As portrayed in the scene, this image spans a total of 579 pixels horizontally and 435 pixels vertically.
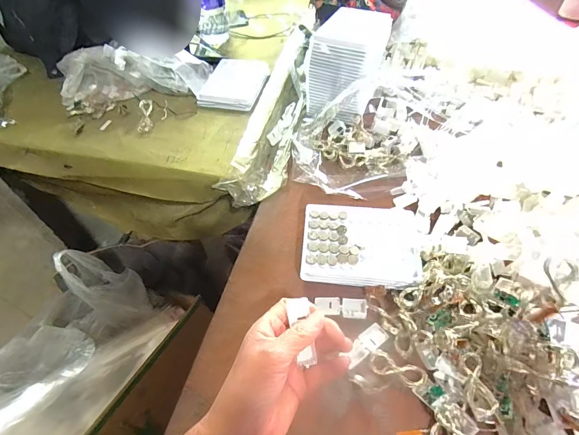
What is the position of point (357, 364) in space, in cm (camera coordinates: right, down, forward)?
(6.6, 14.6, 34.2)

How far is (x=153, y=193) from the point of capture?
19.71 inches

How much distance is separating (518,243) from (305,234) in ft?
0.750

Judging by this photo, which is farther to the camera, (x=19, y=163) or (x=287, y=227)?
(x=19, y=163)

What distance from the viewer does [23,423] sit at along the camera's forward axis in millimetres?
532

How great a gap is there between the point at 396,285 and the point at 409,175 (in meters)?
0.193

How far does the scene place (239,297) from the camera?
0.392 m

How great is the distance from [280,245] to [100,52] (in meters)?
0.464

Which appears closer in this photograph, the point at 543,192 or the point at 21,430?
the point at 543,192

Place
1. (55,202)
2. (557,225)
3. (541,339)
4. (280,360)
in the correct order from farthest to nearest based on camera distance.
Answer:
1. (55,202)
2. (557,225)
3. (541,339)
4. (280,360)

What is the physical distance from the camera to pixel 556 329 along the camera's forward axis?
1.116ft

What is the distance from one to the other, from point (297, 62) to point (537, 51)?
47.0 centimetres

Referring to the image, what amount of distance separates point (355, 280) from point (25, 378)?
0.626 metres

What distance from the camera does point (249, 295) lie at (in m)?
0.395

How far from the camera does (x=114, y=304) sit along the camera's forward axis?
60.4 cm

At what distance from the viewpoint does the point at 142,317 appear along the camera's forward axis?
651mm

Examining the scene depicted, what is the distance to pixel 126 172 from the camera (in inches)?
19.56

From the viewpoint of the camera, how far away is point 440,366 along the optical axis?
1.089 feet

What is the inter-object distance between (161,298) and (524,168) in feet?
2.350

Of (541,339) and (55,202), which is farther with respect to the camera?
(55,202)

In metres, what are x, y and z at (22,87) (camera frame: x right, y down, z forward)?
(-0.533, -0.258, 0.662)

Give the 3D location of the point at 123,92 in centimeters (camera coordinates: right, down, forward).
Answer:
(-30.6, -23.0, 61.9)

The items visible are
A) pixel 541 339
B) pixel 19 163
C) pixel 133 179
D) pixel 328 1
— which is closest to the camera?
pixel 541 339
